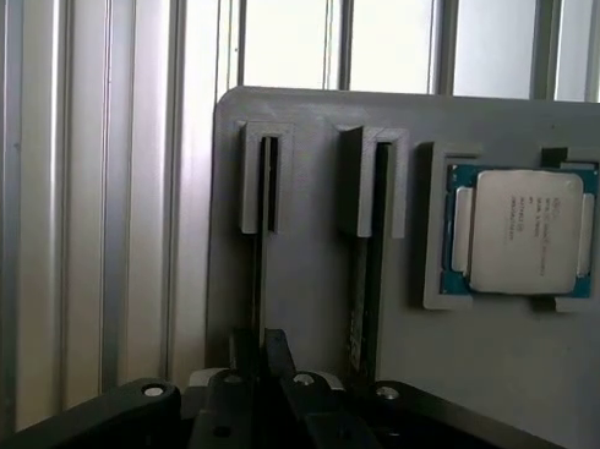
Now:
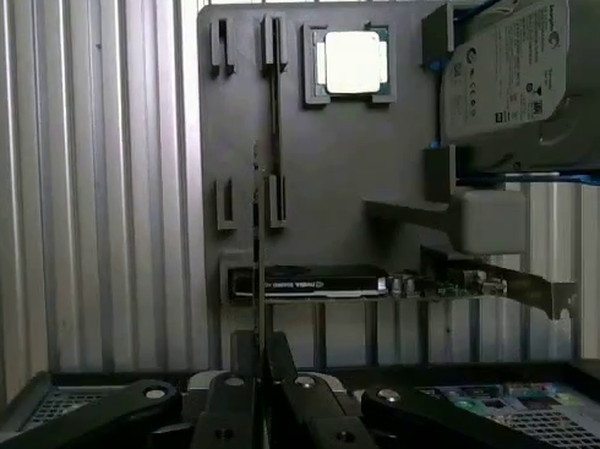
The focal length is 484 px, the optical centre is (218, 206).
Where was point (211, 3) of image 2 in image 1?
[244, 76]
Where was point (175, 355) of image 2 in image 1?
out of view
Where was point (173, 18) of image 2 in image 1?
[166, 107]
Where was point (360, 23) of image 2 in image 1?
[535, 145]
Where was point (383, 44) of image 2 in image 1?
[589, 199]
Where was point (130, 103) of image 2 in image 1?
[71, 268]
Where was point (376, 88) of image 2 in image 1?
[568, 287]
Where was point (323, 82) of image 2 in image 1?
[463, 268]
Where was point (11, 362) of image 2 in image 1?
out of view
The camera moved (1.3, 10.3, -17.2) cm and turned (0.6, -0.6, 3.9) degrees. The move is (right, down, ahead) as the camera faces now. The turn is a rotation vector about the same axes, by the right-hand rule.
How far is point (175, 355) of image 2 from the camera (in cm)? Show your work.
Same point in image 1: out of view, so can't triangulate
Depth ~ 35.7 cm
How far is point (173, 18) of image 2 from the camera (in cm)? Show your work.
Same point in image 1: (166, 107)
Lens distortion: small
Corrected for the turn = (166, 107) rotated by (-0.6, 0.6, -3.9) degrees = (165, 116)
Disparity in y = 116 - 18 = 98 px
Pixels from centre = 116 - 206 = -90 px
Depth = (focal length * move down - pixels from centre * move ahead) / disparity = (484 * 10.3 - (-90) * (-17.2)) / 98 = (4985.2 - 1548) / 98 = 3437.2 / 98 = 35.1 cm
